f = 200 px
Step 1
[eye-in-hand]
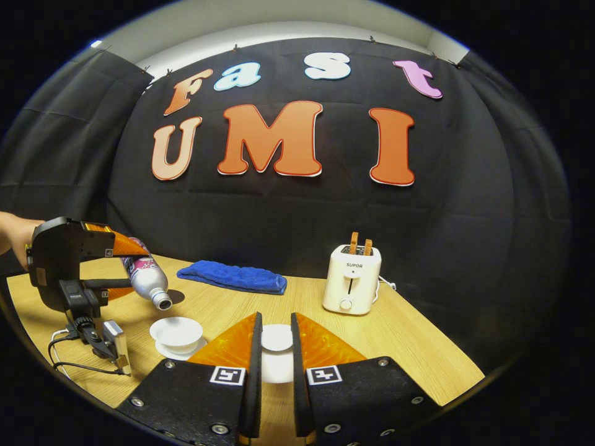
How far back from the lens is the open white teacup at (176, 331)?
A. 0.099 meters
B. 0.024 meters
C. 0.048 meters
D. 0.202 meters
D.
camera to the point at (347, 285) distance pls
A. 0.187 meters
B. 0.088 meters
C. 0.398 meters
C.
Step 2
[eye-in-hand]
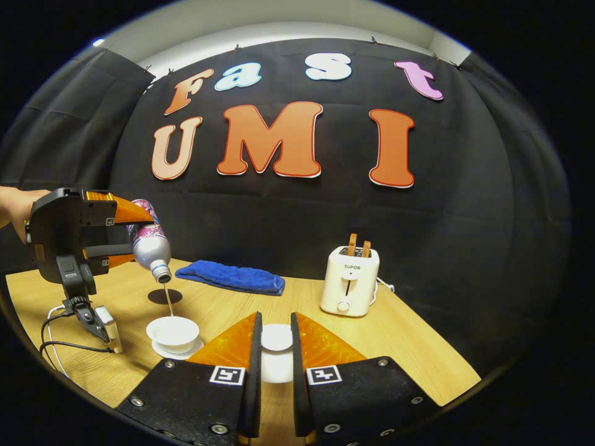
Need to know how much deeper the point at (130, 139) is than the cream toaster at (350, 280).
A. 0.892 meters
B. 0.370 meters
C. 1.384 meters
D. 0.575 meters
B.
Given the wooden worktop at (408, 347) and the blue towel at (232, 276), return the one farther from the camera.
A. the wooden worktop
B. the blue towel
B.
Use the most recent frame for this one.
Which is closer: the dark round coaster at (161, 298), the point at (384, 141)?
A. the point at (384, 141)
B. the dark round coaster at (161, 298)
B.
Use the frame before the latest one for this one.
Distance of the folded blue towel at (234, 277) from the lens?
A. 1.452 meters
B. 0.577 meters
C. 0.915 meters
B.
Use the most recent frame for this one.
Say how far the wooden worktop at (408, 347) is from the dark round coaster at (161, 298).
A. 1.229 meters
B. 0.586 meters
B.
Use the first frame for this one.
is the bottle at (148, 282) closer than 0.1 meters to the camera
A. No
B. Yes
A.
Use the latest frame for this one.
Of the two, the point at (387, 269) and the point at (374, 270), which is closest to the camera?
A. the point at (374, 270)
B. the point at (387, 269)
A.
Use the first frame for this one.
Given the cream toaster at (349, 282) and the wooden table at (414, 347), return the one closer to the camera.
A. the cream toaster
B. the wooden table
B.
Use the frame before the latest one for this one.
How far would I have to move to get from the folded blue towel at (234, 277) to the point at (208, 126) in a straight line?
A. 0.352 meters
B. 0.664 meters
B.
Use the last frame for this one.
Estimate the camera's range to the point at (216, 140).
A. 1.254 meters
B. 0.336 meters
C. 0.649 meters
C.
